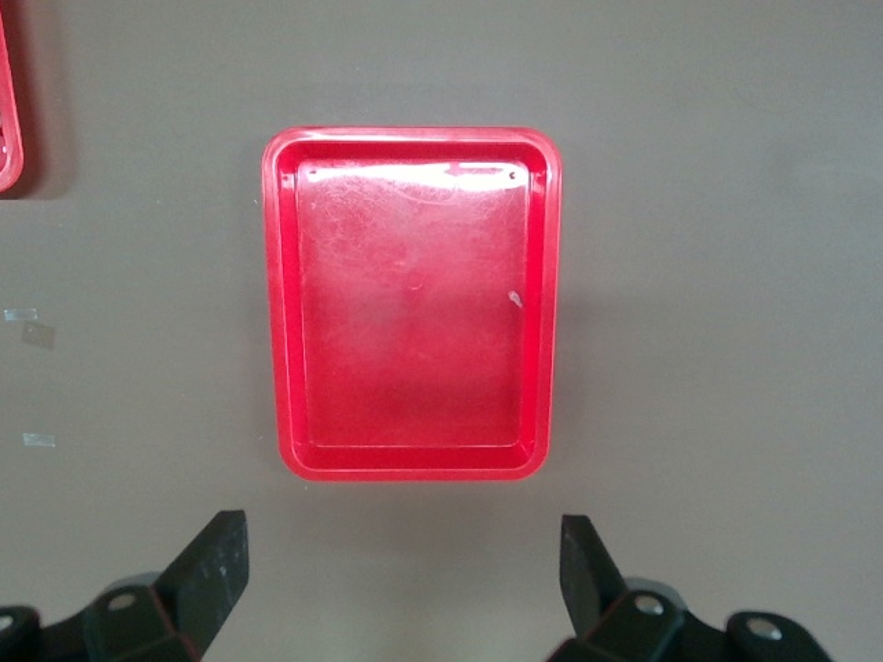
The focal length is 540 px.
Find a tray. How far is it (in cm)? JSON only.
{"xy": [411, 237], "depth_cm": 50.7}
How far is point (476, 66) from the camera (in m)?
0.478
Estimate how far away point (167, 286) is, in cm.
51.6
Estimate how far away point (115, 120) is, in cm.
48.5
